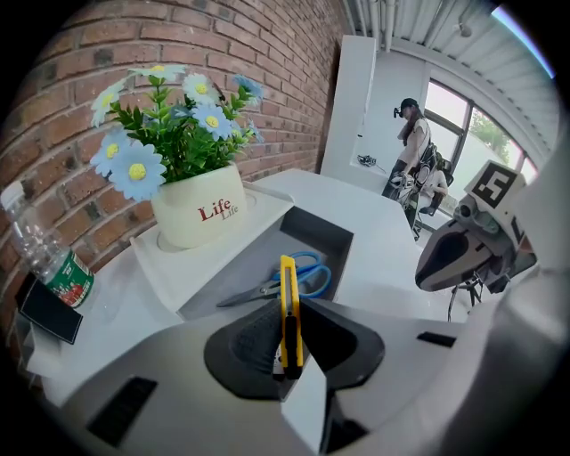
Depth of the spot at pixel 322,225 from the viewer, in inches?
Approximately 9.6 inches.
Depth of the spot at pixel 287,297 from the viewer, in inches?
Approximately 4.2 inches.
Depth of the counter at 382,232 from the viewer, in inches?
Approximately 14.5 inches.
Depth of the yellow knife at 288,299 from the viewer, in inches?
Approximately 4.1 inches.
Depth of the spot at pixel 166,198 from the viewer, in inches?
Approximately 4.4 inches.
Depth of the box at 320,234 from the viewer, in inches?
Approximately 10.0 inches.
